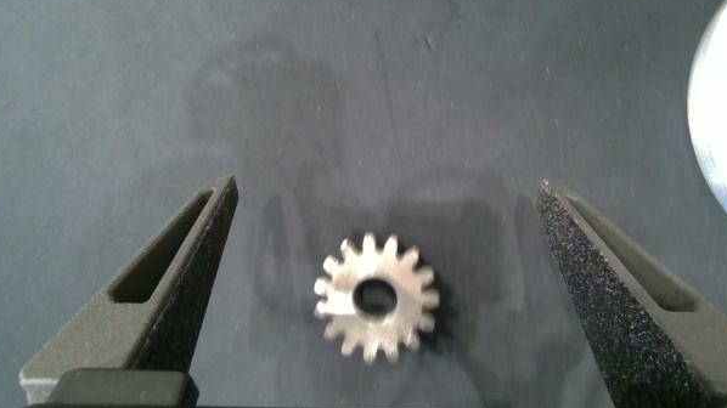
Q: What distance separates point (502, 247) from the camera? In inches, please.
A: It's 6.0in away.
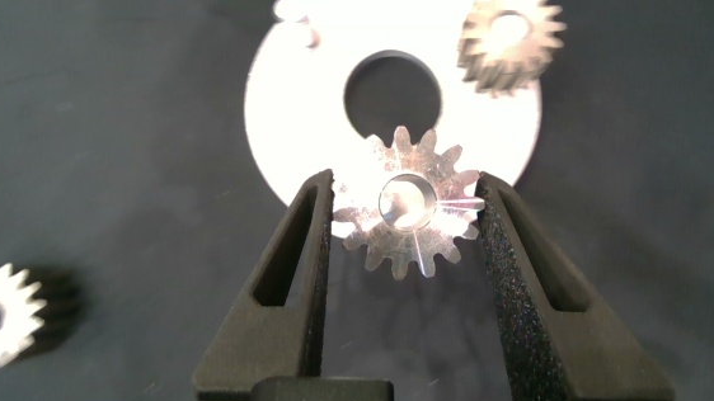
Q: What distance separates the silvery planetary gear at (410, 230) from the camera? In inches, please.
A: It's 4.3in away.
